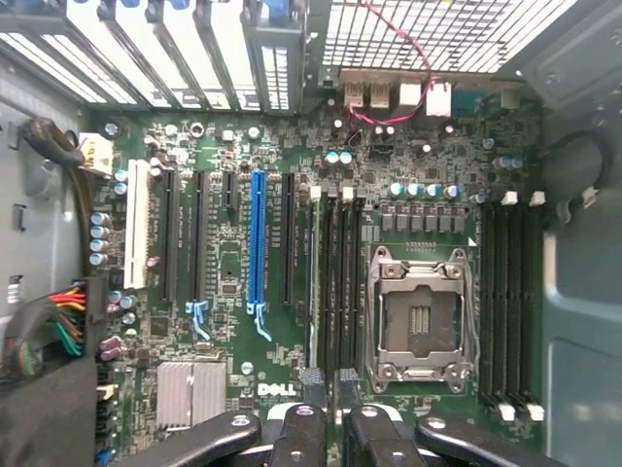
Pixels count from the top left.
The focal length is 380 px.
A straight line from the surface at <249, 14> to the surface at <204, 25> would be 2.1 cm long.
Along the camera's viewing axis, the surface at <42, 399> is 19.0 cm out.
Along the camera's viewing axis, the surface at <249, 14> is 16.6 cm out.
Comparing the surface at <204, 25> with the surface at <322, 348>, the nearer to the camera is the surface at <204, 25>.
The Euclidean distance from the surface at <606, 279> to the surface at <42, 399> measures 32.2 cm.
